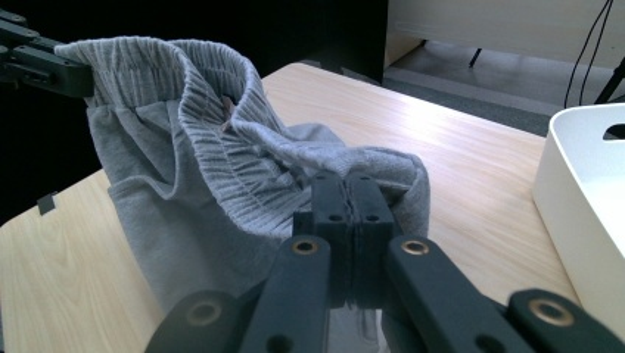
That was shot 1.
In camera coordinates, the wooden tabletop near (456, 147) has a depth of 42.1 cm.
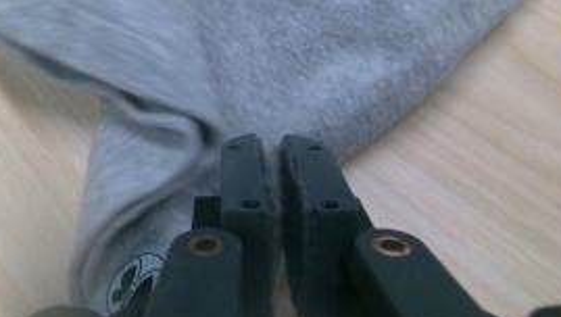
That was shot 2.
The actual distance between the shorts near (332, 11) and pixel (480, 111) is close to 5.0 cm.
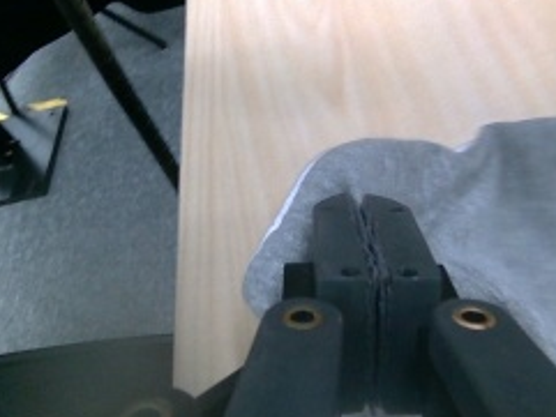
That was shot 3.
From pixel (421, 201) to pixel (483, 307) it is 10.6 cm.
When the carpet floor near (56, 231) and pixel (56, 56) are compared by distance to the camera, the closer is the carpet floor near (56, 231).
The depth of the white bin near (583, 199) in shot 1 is 23.2 cm.
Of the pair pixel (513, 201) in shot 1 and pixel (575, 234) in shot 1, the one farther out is pixel (513, 201) in shot 1.
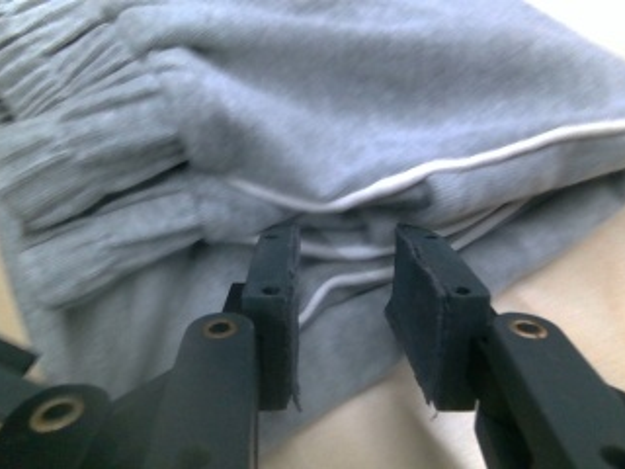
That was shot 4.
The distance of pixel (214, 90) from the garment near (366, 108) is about 3.4 cm.
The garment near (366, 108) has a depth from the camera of 9.6 cm.
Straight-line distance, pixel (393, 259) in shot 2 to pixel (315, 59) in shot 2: 6.8 cm.
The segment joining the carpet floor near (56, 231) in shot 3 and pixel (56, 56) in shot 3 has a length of 71.1 cm.
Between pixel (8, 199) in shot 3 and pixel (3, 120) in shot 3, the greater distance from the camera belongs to pixel (3, 120) in shot 3.
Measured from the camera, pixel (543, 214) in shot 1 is 31.3 cm away.
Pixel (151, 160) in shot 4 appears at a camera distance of 10.5 cm.
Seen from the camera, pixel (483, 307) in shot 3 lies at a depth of 7.2 cm.
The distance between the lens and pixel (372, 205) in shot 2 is 11.7 cm.
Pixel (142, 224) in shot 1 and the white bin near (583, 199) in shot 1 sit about 31.5 cm from each other.
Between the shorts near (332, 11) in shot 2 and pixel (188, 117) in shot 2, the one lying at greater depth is the shorts near (332, 11) in shot 2.
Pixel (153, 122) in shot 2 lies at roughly 11.0 cm from the camera.
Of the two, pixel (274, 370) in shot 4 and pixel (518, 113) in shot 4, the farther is pixel (518, 113) in shot 4.
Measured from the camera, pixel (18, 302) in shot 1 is 36.7 cm away.
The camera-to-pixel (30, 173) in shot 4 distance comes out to 8.3 cm.
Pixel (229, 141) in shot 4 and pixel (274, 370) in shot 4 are 4.6 cm apart.
